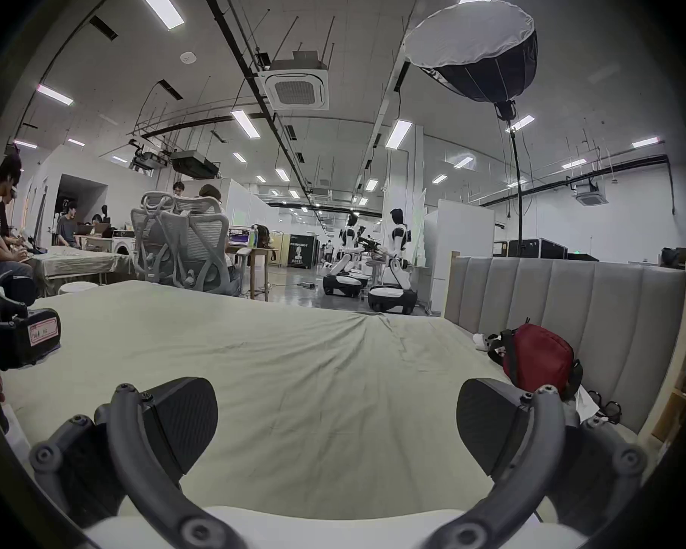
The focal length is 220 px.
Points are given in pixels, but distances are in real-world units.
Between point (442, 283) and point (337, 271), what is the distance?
185.4 centimetres

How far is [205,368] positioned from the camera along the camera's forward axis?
1.275 feet

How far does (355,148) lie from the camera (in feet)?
21.994

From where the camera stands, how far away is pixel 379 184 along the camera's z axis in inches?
277.06

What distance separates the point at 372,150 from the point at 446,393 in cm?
721.8

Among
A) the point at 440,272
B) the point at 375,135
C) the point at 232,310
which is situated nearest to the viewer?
the point at 232,310

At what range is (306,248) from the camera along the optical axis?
7.710m

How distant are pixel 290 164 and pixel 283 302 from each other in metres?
5.158

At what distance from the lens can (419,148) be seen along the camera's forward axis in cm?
555.2

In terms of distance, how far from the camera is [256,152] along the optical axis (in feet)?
22.018

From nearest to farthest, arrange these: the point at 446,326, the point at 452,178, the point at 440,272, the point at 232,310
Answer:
the point at 232,310
the point at 446,326
the point at 440,272
the point at 452,178

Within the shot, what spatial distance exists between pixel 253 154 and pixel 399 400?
8635 mm

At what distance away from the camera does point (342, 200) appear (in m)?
8.104

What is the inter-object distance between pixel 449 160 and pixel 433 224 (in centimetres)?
470.2

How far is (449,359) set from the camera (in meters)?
0.585

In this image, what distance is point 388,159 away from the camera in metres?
6.002

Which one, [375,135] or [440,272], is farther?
[375,135]

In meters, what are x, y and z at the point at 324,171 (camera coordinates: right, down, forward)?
(-0.737, -4.072, 7.889)

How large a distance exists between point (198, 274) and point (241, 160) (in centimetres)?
768.1

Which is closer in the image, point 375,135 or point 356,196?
point 375,135

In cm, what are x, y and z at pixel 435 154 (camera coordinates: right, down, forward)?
(308.1, -395.9, 603.7)

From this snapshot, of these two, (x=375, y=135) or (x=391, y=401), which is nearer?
(x=391, y=401)

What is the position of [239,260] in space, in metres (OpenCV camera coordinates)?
(-0.808, -0.109, 1.560)
